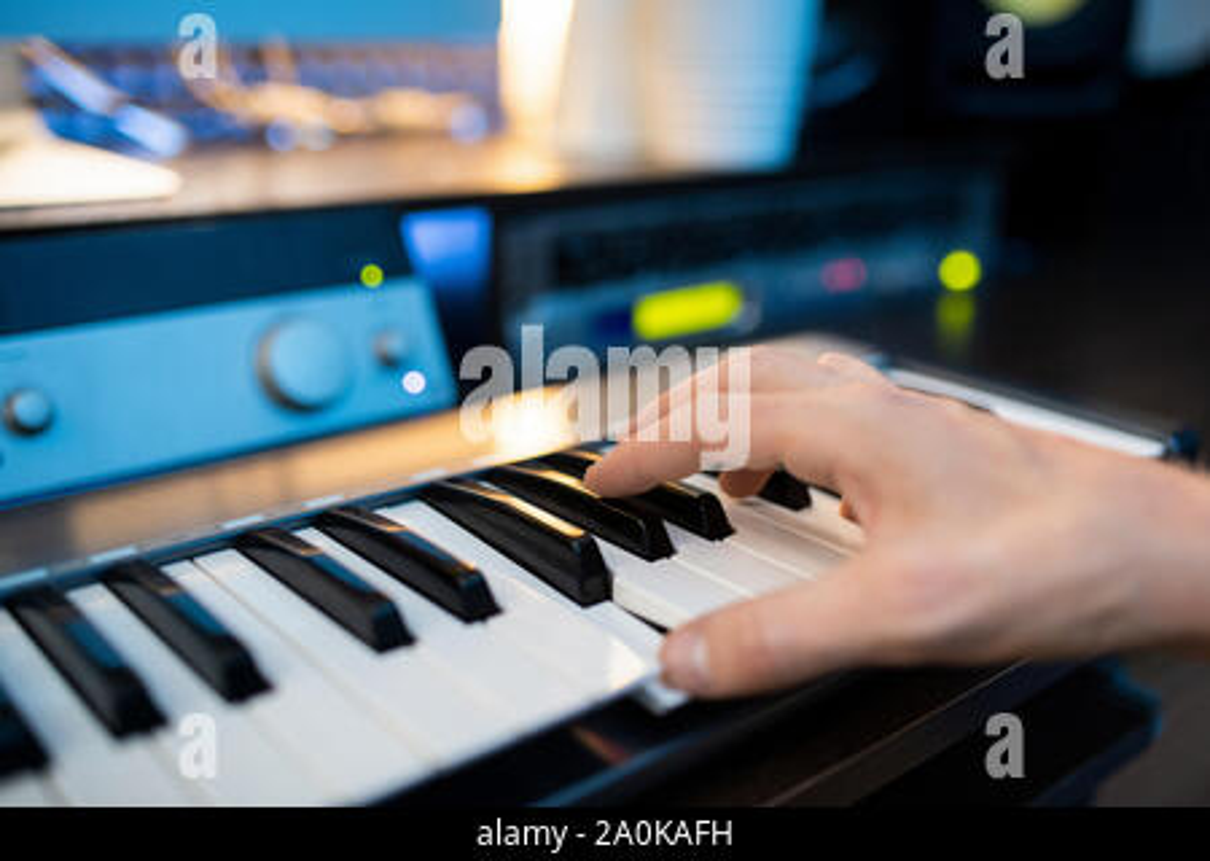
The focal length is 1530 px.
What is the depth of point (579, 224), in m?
0.82
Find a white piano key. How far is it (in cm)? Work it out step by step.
Pixel: (372, 674)
Edge pixels: (197, 558), (490, 749)
Size in the image = sqrt((490 - 197)^2 + (749 - 558)^2) = 350 px
Real size: about 11.5 cm
Distance from the camera = focal length * real size / size in the image = 1530 * 11.5 / 350 = 50.3 cm
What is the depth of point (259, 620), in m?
0.54
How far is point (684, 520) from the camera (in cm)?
62.5
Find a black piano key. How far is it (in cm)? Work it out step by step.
Pixel: (528, 536)
Edge pixels: (428, 485), (611, 590)
Size in the image = sqrt((611 - 428)^2 + (590 - 485)^2) = 211 px
Real size: about 8.1 cm
Distance from the camera = focal length * real size / size in the image = 1530 * 8.1 / 211 = 58.7 cm
